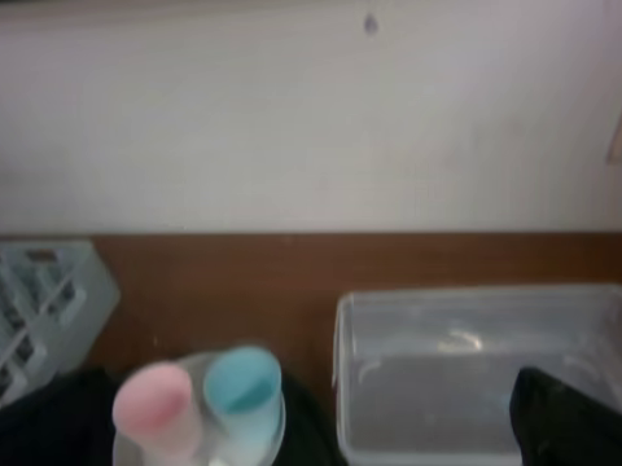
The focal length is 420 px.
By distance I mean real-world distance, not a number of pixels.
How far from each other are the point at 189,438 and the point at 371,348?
0.232 metres

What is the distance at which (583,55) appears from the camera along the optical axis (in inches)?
21.19

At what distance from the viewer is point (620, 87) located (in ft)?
1.827

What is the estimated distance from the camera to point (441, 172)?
2.167 feet

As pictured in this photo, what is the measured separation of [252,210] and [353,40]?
326 mm

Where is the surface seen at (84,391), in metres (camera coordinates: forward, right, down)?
(0.084, -0.046, 0.032)

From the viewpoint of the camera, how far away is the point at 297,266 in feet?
2.238

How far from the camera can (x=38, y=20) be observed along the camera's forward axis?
1.905 feet

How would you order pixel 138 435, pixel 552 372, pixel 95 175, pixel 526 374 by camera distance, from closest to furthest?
pixel 526 374 → pixel 138 435 → pixel 552 372 → pixel 95 175

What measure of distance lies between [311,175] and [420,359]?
329 millimetres

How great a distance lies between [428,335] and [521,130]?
33.4 centimetres

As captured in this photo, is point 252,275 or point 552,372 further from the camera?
point 252,275

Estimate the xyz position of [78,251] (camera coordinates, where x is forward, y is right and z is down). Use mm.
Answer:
(601, -335, 27)

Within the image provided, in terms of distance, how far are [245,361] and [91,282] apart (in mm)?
294

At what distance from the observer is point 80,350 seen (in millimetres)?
565

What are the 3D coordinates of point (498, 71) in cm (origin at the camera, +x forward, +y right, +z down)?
(56.2, 25.2, -21.7)

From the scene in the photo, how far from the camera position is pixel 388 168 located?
0.666m

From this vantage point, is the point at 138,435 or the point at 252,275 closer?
the point at 138,435

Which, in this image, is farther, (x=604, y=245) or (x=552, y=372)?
(x=604, y=245)

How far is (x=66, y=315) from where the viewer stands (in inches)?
21.69

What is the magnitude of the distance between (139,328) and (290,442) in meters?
0.287

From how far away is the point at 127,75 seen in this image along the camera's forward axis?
614mm

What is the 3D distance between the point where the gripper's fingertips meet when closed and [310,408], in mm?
403

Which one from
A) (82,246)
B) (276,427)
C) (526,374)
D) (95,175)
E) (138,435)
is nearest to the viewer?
(526,374)

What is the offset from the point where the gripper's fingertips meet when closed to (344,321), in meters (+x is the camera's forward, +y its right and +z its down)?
(0.369, 0.037, 0.063)

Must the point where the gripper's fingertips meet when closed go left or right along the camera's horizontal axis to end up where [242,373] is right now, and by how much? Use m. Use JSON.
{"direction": "left", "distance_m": 0.071}

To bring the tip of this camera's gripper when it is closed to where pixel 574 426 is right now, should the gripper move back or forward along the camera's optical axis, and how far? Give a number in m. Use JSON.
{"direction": "back", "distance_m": 0.022}
